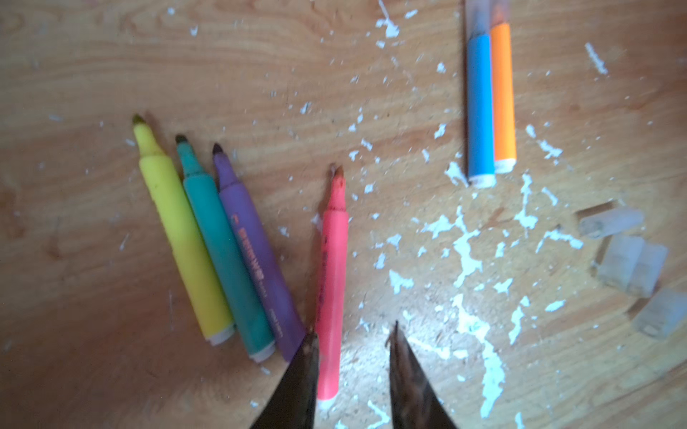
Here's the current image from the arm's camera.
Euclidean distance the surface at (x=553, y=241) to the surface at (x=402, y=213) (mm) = 113
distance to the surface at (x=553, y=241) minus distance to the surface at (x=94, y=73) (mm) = 33
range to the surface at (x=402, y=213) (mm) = 158
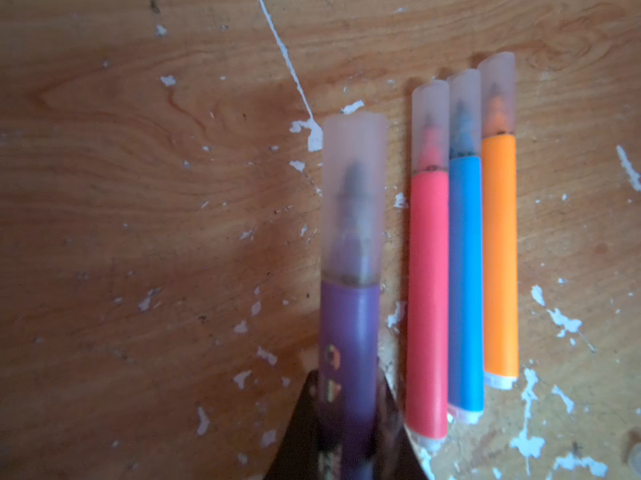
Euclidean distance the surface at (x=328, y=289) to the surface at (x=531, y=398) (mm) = 122
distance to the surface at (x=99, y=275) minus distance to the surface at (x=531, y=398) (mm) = -21
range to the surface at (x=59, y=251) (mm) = 96
